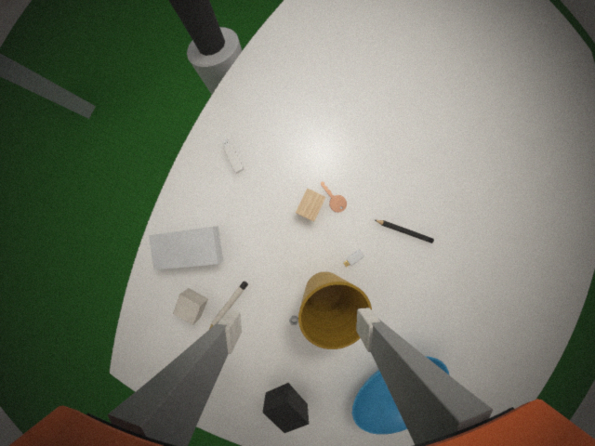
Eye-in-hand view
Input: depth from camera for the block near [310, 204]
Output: Seen from the camera, the block near [310, 204] lies at a depth of 33cm.
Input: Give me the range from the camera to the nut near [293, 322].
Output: The nut near [293, 322] has a depth from the camera of 35cm.
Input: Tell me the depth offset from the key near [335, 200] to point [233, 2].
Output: The distance from the camera to point [233, 2] exceeds that to the key near [335, 200] by 59cm.
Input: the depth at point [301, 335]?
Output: The distance between the camera and point [301, 335] comes out to 35cm.
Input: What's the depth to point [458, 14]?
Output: From the lens, point [458, 14] is about 35cm away.
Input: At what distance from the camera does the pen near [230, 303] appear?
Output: Relative to the camera, the pen near [230, 303] sits at a depth of 34cm.
